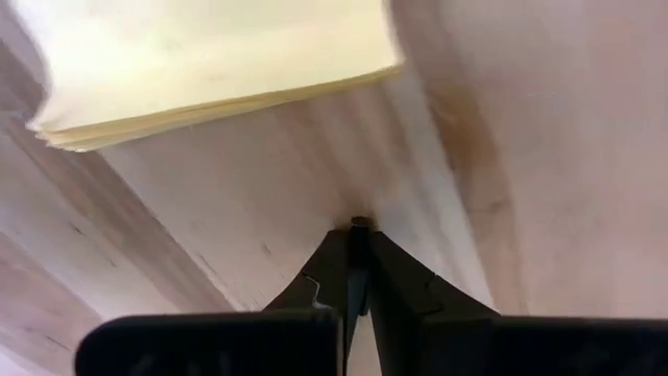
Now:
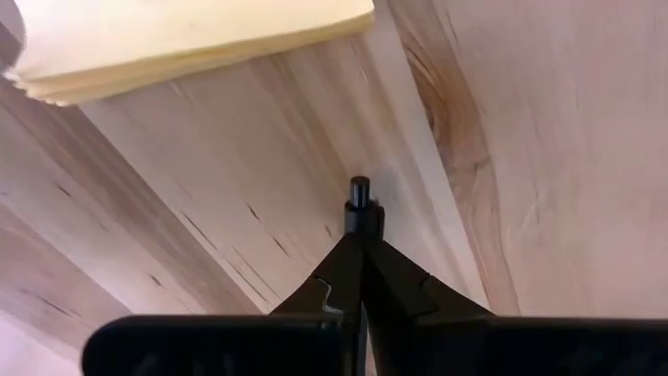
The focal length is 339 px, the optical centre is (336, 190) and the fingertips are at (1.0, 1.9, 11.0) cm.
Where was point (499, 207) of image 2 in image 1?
[517, 245]
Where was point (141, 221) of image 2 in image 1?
[151, 259]
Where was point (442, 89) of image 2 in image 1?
[462, 131]
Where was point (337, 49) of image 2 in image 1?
[357, 95]
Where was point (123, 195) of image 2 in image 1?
[135, 234]
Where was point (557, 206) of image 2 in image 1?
[578, 241]
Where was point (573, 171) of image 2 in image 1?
[594, 207]
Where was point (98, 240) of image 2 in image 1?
[107, 277]
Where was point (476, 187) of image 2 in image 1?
[494, 226]
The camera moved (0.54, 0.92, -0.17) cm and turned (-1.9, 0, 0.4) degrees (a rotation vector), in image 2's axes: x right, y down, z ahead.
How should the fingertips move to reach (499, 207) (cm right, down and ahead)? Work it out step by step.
In image 1: (517, 245)
Lens distortion: small
Corrected for the turn = (517, 245) rotated by (1.9, 0, -0.4) degrees = (516, 232)
Parallax in y = 232 − 207 = 25 px
Pixels from centre = 232 − 190 = 42 px
Depth = (focal length × move down − pixels from centre × move ahead) / parallax = (339 × 0.92 − 42 × (-0.17)) / 25 = (311.88 − (-7.14)) / 25 = 319.02 / 25 = 12.8 cm
Right of the camera = (x − centre x) × depth / focal length = (499 − 336) × 12.8 / 339 = 6.2 cm
Down from the camera = (y − centre y) × depth / focal length = (207 − 190) × 12.8 / 339 = 0.6 cm
From the fingertips = (right, down, depth) − fingertips = (6.2, 0.6, 12.8) − (1.0, 1.9, 11.0) = (5.2, -1.3, 1.8) cm
Between the fingers? no
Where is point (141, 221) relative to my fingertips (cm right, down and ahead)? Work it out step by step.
In image 1: (151, 259)
Lens distortion: small
Corrected for the turn = (151, 259) rotated by (1.9, 0, -0.4) degrees = (153, 249)
Parallax in y = 249 − 221 = 28 px
Pixels from centre = 249 − 190 = 59 px
Depth = (focal length × move down − pixels from centre × move ahead) / parallax = (339 × 0.92 − 59 × (-0.17)) / 28 = (311.88 − (-10.03)) / 28 = 321.91 / 28 = 11.5 cm
Right of the camera = (x − centre x) × depth / focal length = (141 − 336) × 11.5 / 339 = -6.6 cm
Down from the camera = (y − centre y) × depth / focal length = (221 − 190) × 11.5 / 339 = 1.1 cm
From the fingertips = (right, down, depth) − fingertips = (-6.6, 1.1, 11.5) − (1.0, 1.9, 11.0) = (-7.6, -0.8, 0.5) cm
Between the fingers? no
